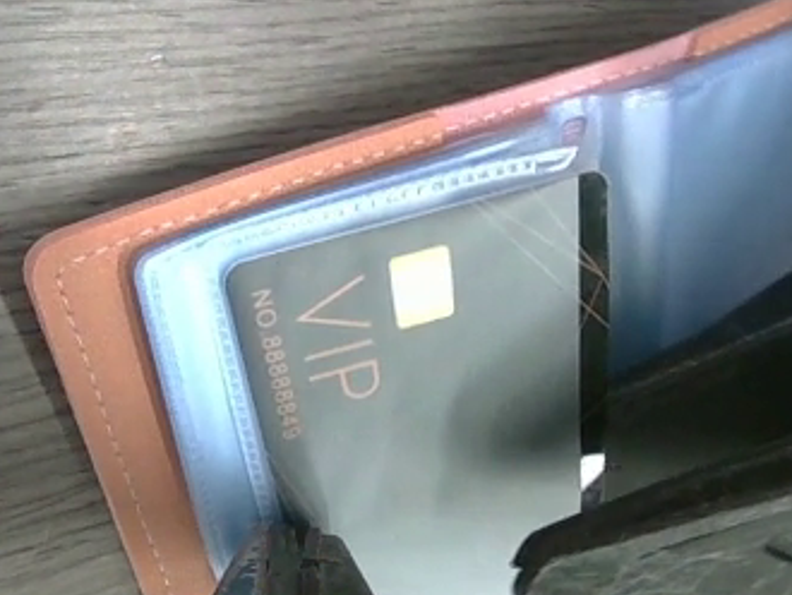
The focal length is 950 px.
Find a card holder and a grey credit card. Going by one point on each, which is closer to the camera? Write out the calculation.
Card holder: pixel (82, 265), depth ≈ 11.9 cm
Grey credit card: pixel (406, 349), depth ≈ 13.9 cm
Depths: 11.9 < 13.9
Answer: card holder
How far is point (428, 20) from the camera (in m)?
0.137
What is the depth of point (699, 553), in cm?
13.0
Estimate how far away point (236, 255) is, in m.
0.125
